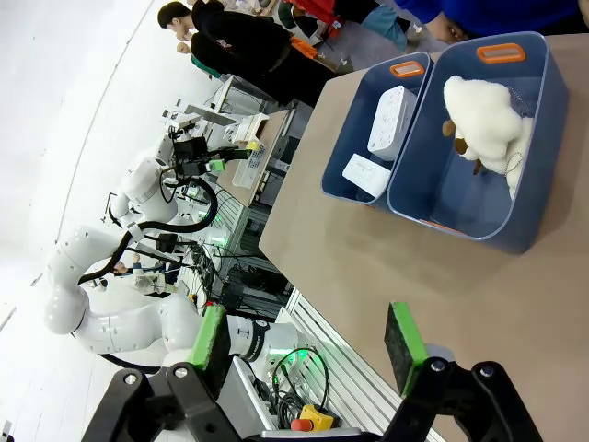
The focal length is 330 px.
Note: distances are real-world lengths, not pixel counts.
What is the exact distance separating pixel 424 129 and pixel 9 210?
15.801 ft

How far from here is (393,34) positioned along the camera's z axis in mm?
2245

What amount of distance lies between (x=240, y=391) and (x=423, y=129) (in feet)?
3.314

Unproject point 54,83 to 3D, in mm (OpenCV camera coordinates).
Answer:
(-3099, -1838, 3207)

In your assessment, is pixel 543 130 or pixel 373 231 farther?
pixel 373 231

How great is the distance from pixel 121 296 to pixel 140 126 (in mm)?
2125

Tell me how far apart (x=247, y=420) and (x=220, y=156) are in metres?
0.829

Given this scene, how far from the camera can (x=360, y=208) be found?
0.667 metres

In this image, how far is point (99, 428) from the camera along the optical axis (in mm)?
69

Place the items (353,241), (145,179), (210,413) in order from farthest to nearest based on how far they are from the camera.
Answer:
(145,179)
(353,241)
(210,413)

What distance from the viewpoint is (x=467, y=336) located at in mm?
375

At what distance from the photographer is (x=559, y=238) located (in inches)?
11.85

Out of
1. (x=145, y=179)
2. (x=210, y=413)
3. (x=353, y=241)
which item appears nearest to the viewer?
(x=210, y=413)

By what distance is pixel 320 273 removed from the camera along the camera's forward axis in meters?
0.717

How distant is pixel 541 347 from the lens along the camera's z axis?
0.281 meters

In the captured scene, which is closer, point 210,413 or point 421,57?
point 210,413

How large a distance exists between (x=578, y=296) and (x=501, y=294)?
10.5cm

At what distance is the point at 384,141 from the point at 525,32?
0.307 metres

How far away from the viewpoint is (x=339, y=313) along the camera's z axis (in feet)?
2.023

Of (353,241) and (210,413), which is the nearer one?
(210,413)

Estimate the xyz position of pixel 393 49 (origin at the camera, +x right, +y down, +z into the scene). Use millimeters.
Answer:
(863, -1566, 2584)

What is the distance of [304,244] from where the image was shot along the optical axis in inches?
32.39

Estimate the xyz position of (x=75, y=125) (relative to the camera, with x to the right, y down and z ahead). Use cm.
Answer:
(-280.4, -128.3, 347.6)
